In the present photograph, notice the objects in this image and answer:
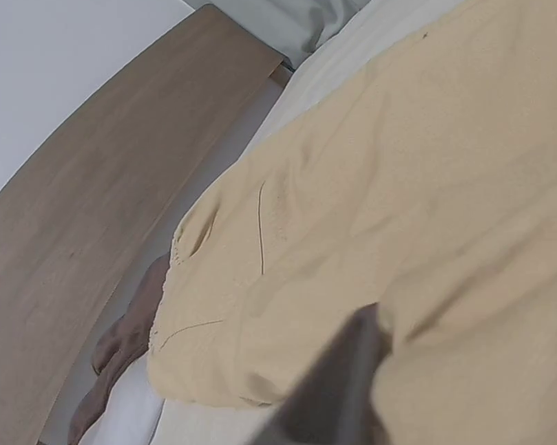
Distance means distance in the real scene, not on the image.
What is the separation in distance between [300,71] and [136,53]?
58.8 cm

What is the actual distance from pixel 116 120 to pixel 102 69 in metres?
0.23

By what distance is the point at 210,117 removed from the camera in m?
1.18

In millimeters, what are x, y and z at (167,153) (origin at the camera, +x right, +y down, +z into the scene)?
(-336, -190, 1093)

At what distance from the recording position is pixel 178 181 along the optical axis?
1.09m

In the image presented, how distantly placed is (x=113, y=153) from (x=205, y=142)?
10.98 inches

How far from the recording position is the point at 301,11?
3.701 ft

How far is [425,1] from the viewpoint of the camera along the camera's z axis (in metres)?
0.34

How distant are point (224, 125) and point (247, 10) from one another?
17.55 inches

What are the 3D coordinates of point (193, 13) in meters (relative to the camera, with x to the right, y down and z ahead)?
(-0.367, -0.751, 1.242)

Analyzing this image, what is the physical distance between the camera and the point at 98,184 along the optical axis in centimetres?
99.6

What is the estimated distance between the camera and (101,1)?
1.17 m

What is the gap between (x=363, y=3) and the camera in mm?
1012

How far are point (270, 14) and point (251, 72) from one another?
0.733 feet

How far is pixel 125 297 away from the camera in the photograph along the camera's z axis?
0.95 metres

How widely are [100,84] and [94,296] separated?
646 mm

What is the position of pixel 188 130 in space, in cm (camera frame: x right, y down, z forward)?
(-29.2, -27.5, 114.0)

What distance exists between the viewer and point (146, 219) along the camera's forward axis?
3.359 ft
